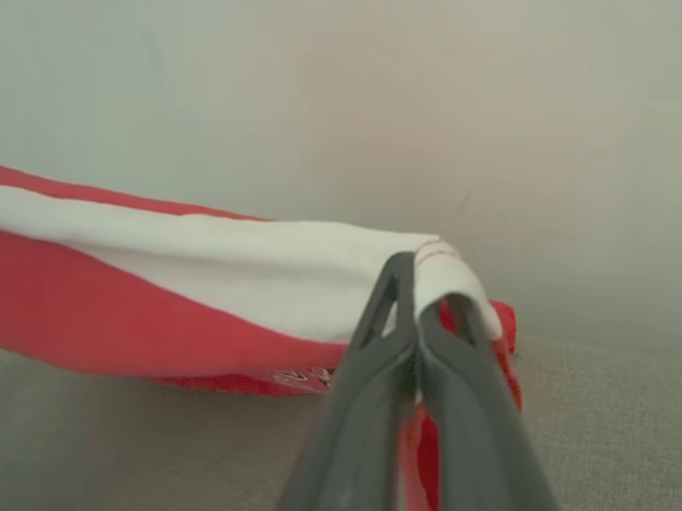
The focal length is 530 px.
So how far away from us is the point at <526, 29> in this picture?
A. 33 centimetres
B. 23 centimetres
A
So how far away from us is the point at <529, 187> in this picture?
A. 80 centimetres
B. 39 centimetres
B
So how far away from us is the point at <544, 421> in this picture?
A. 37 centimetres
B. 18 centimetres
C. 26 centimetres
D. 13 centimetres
C
